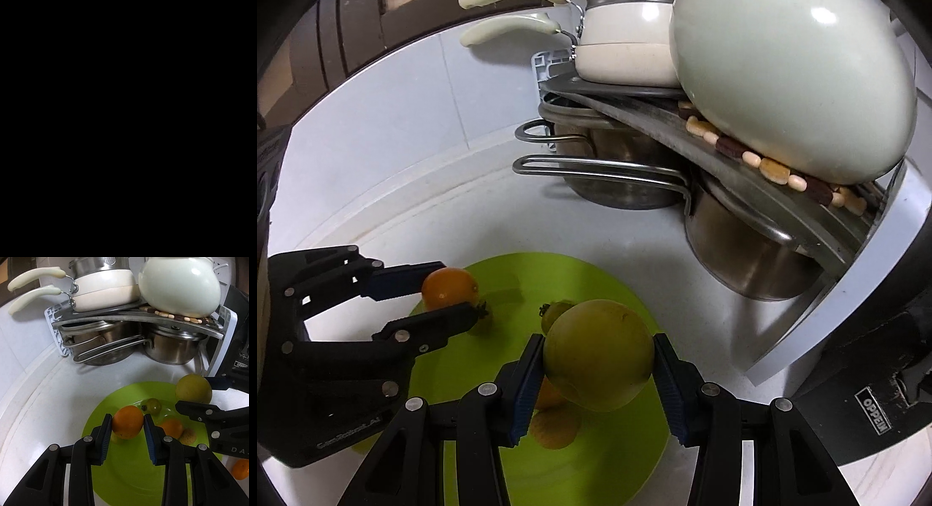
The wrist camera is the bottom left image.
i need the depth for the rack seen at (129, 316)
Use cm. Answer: 17.7 cm
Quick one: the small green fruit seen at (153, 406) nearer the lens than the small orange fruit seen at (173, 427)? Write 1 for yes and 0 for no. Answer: 0
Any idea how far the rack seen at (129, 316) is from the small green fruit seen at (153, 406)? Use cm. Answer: 15.0 cm
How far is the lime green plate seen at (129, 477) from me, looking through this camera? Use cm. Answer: 12.2 cm
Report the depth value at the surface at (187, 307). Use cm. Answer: 13.4 cm
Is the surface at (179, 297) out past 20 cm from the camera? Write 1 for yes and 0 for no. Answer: 0
